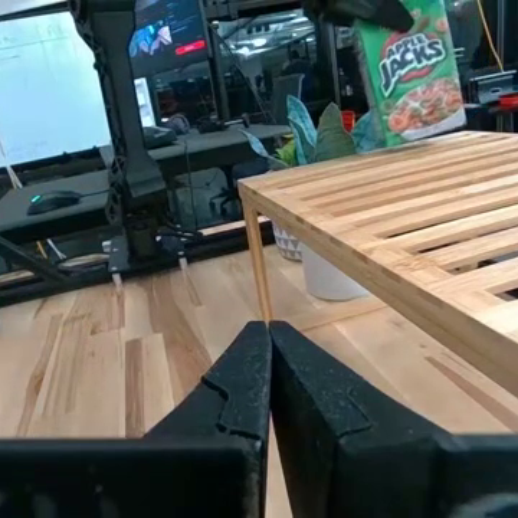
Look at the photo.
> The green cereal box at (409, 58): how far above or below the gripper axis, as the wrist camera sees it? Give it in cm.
7.8 centimetres up
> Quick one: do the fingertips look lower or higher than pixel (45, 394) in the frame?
higher
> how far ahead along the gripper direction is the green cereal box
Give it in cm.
35.8 centimetres
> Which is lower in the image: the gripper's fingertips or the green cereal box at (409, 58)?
the gripper's fingertips
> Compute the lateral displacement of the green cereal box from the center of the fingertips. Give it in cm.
15.1 centimetres right
